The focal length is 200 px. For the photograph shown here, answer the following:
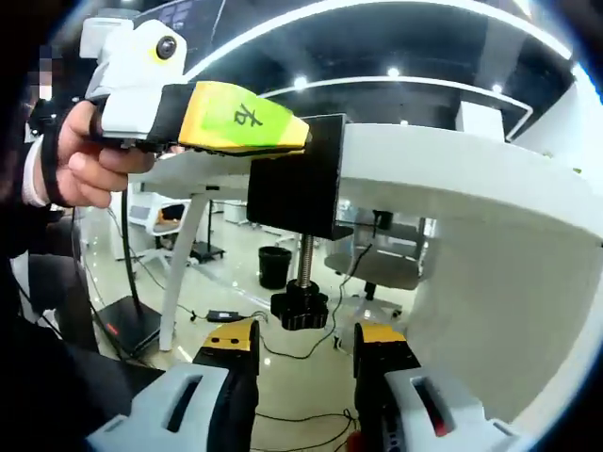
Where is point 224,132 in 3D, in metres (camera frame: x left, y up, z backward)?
(0.031, 0.034, -0.061)

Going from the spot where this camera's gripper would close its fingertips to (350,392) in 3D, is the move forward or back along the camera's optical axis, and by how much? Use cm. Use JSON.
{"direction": "forward", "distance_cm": 46.3}

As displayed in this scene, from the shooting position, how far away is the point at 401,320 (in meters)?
1.11

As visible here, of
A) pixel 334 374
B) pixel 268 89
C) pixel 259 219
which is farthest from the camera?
pixel 268 89

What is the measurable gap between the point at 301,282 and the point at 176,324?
43.90 inches

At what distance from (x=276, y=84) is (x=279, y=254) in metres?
3.39

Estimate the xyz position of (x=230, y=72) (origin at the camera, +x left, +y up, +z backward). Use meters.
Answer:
(1.487, 2.874, -2.658)

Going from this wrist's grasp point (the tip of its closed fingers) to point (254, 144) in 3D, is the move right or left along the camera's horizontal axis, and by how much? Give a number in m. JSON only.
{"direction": "left", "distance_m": 0.031}

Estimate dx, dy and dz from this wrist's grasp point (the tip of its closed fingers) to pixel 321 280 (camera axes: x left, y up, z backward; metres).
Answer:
(-0.088, -0.420, -1.625)

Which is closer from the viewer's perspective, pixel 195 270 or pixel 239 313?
pixel 239 313

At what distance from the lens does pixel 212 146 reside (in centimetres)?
6.2

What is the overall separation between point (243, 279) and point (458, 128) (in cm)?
375.0

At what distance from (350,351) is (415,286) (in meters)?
0.46

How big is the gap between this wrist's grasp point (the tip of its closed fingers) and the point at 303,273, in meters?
0.03

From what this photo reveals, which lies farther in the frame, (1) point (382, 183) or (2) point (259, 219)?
(2) point (259, 219)

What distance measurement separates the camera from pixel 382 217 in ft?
2.04

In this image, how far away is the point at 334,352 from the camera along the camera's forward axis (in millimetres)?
841

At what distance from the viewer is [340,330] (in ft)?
3.31

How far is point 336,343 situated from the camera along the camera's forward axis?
89.8 cm

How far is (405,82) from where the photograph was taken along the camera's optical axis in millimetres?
2267

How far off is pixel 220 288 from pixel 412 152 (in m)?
1.53

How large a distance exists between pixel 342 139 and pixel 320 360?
96.7cm

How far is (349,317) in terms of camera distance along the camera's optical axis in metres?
1.15

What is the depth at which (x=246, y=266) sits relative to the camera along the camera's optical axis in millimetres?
1826

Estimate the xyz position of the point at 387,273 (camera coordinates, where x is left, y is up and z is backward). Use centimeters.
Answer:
(-39.8, -24.0, -96.5)

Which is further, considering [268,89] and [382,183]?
[268,89]

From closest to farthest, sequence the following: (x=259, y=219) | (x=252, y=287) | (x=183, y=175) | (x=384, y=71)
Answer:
(x=259, y=219) < (x=183, y=175) < (x=252, y=287) < (x=384, y=71)
